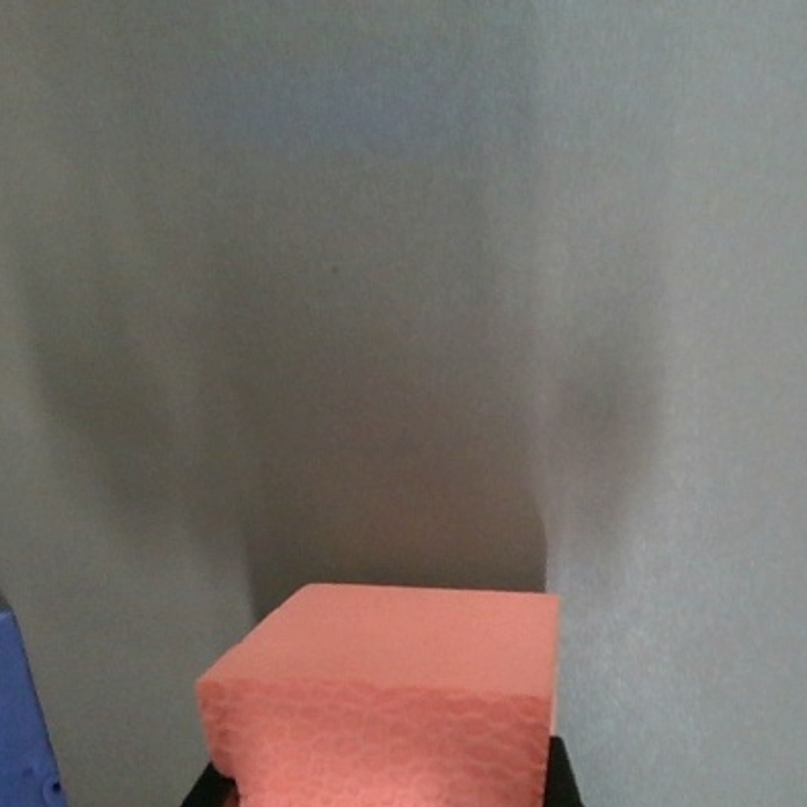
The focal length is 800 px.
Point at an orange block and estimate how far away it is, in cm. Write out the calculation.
Position in the image: (377, 721)
Endpoints: (238, 784), (541, 784)
Apparent size = 541 − 238 = 303 px
Real size ≈ 5.2 cm
Depth = focal length × real size / apparent size = 800 × 5.2 / 303 = 13.7 cm
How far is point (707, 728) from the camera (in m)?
0.201
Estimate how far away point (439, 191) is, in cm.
17.3
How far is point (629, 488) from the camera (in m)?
0.187
